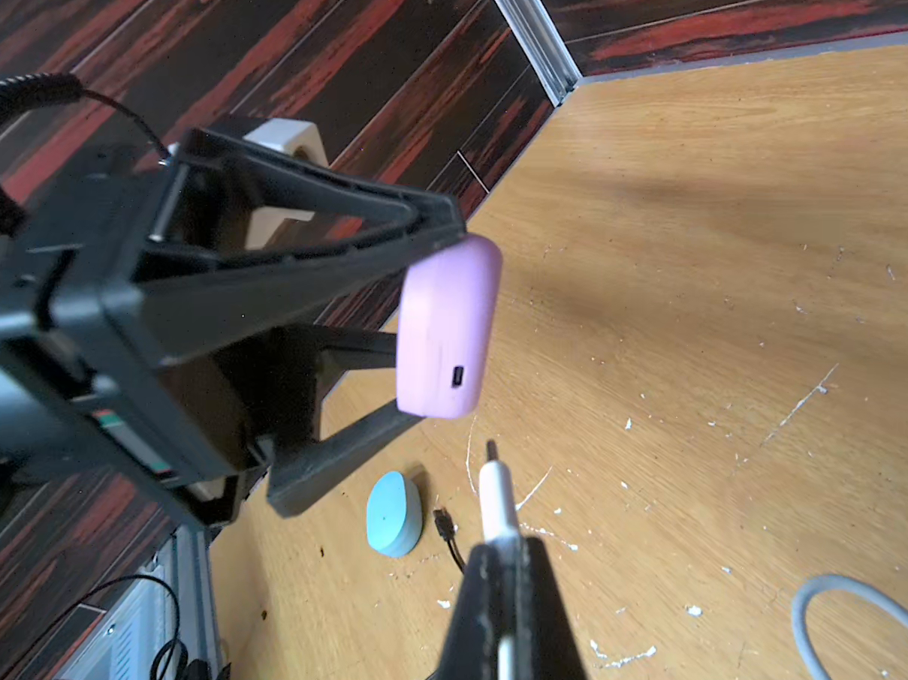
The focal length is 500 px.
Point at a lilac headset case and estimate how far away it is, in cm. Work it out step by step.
Position in the image: (449, 287)
Opposite edges: (428, 416), (458, 242)
Size in pixels = √((458 - 428)² + (416 - 242)²) = 177 px
Actual size ≈ 4.8 cm
Distance = focal length × actual size / size in pixels = 500 × 4.8 / 177 = 13.6 cm
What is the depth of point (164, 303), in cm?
10.1
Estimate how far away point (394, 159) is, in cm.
66.3
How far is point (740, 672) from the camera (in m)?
0.227
